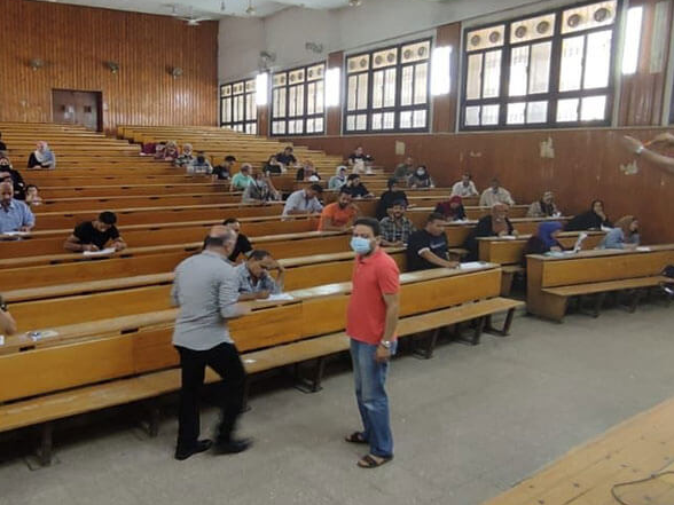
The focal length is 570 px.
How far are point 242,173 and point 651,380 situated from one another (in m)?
6.75

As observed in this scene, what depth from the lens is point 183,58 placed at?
1749 cm

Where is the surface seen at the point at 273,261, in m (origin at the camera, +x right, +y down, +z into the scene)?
(-0.56, 0.07, 4.74)

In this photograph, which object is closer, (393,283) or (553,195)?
(393,283)

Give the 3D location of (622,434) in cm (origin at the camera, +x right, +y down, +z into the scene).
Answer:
(143, 92, 310)

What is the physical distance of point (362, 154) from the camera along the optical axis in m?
13.4

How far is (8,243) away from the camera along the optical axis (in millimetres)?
5200

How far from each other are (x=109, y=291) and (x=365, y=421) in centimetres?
232

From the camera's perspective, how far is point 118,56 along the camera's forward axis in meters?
16.2

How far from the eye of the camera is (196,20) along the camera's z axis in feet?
50.1

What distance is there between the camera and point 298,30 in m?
15.2

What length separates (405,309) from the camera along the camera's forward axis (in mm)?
5391

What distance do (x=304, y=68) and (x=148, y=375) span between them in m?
13.1

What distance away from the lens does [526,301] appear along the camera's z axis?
7.19 metres

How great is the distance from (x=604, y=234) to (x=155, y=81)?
1369cm

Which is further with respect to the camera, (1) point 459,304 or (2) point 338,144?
(2) point 338,144

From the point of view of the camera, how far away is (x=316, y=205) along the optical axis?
27.2ft

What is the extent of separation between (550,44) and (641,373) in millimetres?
7328

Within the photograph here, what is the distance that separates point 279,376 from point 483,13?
9.26 metres

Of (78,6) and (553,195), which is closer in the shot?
(553,195)

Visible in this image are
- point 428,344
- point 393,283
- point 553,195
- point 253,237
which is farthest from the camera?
point 553,195

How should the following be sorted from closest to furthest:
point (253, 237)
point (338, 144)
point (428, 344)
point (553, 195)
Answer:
point (428, 344) < point (253, 237) < point (553, 195) < point (338, 144)

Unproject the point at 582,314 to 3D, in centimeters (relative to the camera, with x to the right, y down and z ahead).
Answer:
(289, 72, 718)
